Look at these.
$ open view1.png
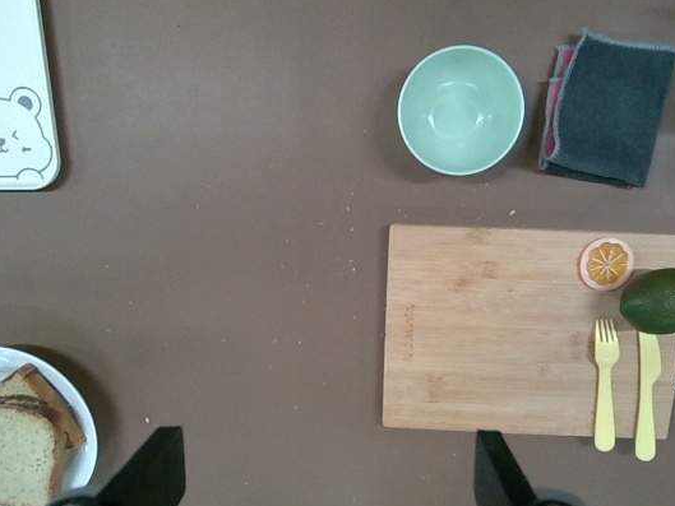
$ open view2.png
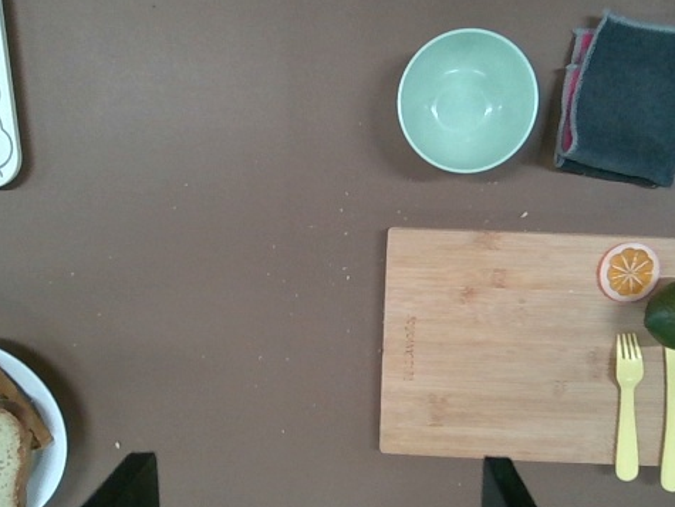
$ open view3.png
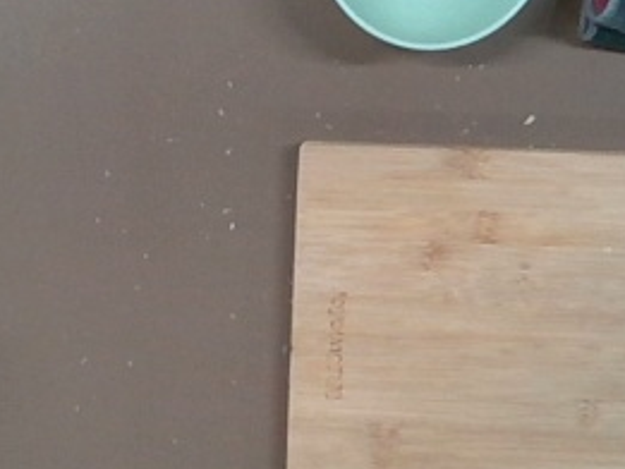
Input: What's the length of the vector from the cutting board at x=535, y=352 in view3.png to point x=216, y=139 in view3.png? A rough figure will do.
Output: 9in.
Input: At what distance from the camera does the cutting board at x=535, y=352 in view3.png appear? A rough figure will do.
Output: 22in.
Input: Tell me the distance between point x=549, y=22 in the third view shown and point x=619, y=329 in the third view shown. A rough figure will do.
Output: 7in.
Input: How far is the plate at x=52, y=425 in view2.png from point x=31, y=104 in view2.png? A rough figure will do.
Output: 13in.
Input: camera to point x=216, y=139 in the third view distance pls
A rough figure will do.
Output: 22in.
